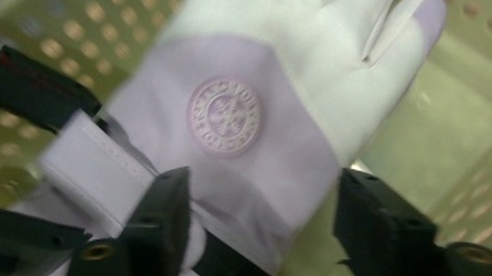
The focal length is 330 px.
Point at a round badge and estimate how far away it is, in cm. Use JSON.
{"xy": [223, 105], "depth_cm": 12.2}
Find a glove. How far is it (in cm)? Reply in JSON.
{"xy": [268, 84], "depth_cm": 12.4}
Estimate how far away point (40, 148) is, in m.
0.208
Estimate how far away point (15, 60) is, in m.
0.123
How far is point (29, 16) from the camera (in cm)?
15.8
